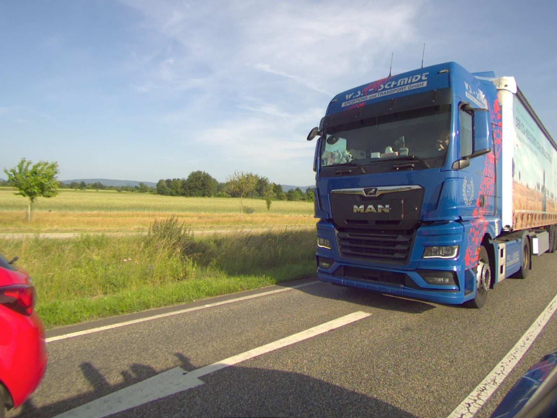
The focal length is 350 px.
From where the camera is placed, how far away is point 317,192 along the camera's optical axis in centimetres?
629

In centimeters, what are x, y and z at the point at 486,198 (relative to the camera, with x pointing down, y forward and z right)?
(-16, 581, 335)

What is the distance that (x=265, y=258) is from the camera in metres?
9.78

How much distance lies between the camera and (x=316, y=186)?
611cm

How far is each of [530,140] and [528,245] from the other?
2351mm

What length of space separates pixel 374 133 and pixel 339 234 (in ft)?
7.69

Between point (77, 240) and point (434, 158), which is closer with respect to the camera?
point (434, 158)

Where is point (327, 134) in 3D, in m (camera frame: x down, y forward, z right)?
(-1.32, 6.43, 0.89)

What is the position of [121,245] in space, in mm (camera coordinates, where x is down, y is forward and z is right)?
(1185, 11501, -5362)

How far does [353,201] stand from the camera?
572cm

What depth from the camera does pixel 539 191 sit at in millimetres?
9395

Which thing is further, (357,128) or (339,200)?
(357,128)

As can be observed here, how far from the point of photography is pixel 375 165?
5.55 metres

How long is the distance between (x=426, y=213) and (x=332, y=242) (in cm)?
163

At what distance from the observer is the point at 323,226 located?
6.15m

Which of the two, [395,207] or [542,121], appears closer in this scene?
[395,207]

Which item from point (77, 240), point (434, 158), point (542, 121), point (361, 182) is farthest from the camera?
point (77, 240)

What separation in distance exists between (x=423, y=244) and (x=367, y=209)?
0.95 meters

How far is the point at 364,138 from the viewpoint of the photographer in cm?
745

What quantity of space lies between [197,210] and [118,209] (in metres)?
10.5

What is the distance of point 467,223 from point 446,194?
573mm

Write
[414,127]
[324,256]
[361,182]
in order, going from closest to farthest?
[361,182] < [324,256] < [414,127]

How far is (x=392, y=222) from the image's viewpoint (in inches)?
212
